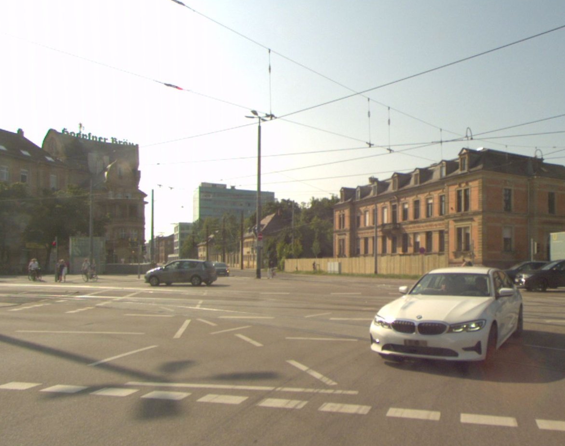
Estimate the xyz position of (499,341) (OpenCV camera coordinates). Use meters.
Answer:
(3.53, 1.90, 6.45)

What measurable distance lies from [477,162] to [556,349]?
135ft

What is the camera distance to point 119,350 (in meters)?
8.87

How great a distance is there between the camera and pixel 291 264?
80772 millimetres

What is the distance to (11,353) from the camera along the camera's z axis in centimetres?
919

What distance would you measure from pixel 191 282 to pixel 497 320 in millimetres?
23359

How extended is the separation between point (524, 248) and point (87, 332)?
44611mm

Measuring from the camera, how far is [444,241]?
49362 mm

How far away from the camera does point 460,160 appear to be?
45771 millimetres

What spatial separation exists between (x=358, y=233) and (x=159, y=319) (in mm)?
57940

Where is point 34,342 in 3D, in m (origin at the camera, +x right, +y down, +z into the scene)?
(-4.90, 2.52, 10.10)

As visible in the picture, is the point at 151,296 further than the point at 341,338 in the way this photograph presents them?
Yes

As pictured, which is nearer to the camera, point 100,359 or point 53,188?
point 100,359

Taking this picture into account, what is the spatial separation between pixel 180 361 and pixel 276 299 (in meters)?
11.3

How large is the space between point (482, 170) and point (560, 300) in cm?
2829

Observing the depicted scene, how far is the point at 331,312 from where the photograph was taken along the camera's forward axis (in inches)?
556

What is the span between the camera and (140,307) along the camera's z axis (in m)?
17.6

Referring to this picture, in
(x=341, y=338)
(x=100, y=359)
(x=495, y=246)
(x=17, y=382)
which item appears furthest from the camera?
(x=495, y=246)

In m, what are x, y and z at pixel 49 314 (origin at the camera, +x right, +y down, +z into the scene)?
(-6.88, 2.91, 15.14)

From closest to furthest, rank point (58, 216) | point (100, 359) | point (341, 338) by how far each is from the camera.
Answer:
point (100, 359) → point (341, 338) → point (58, 216)

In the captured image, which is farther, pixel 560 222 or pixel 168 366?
pixel 560 222

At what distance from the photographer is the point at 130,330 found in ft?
36.6

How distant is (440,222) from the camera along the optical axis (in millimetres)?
49762
